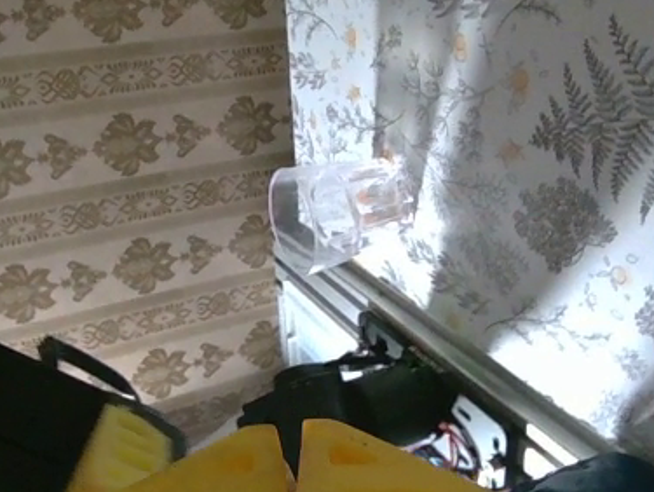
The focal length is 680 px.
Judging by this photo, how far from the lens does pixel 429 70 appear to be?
470 millimetres

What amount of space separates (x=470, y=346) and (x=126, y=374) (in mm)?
451

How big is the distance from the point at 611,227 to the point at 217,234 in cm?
50.6

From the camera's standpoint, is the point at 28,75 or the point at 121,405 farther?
the point at 28,75

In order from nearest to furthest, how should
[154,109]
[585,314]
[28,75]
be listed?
1. [585,314]
2. [28,75]
3. [154,109]

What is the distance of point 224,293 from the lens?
32.24 inches

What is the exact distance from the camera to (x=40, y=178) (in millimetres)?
676

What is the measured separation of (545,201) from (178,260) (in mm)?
480

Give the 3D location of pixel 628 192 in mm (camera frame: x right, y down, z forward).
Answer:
(151, -27, 350)

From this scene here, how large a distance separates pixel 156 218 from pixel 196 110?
12.8 cm

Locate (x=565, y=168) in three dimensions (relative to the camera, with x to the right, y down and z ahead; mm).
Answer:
(132, -43, 383)

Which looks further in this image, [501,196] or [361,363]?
[361,363]

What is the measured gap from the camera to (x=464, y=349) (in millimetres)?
514

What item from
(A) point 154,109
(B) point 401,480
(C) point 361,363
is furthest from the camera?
(A) point 154,109

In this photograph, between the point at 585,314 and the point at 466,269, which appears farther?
the point at 466,269

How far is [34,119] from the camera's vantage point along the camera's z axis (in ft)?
2.146

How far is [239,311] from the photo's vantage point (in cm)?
83.6

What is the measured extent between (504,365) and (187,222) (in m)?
0.417

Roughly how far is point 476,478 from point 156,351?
1.386 feet

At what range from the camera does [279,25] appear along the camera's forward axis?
29.08 inches

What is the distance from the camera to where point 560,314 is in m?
0.415

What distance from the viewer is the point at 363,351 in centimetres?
63.3

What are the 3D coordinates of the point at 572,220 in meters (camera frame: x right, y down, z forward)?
(0.136, -0.015, 0.388)
